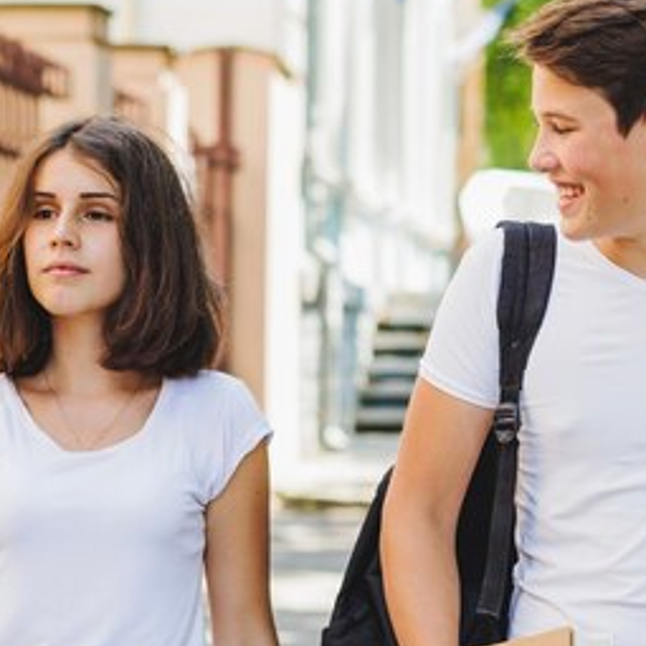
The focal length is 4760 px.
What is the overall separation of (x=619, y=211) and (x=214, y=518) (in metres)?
0.66

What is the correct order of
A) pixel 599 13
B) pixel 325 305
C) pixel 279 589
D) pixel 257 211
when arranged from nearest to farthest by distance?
pixel 599 13, pixel 279 589, pixel 257 211, pixel 325 305

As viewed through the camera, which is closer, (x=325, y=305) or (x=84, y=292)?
(x=84, y=292)

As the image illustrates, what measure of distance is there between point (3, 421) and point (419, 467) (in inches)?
20.1

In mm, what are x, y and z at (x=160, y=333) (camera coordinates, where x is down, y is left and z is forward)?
(12, 194, 5708)

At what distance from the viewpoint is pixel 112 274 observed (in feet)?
18.8

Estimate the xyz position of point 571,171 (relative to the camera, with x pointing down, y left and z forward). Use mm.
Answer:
(-173, -282, 5434)

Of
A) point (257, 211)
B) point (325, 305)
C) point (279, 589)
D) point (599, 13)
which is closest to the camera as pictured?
point (599, 13)

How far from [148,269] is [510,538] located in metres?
0.56

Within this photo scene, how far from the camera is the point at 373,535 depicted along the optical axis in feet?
19.0

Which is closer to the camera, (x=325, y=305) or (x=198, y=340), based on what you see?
(x=198, y=340)

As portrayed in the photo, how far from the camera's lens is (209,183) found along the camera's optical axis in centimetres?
2787

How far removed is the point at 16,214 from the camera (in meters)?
5.78

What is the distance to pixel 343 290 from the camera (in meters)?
35.8

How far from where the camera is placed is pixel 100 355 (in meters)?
5.74

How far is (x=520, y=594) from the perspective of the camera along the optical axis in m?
5.60

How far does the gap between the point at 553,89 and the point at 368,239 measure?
1400 inches

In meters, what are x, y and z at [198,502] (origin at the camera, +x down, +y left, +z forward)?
(0.22, 0.15, 5.70)

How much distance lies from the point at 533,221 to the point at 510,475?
1.07ft

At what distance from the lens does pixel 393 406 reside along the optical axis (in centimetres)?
3787

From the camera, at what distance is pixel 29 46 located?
2043 centimetres

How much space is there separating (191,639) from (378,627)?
0.23 meters

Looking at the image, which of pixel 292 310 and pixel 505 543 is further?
pixel 292 310
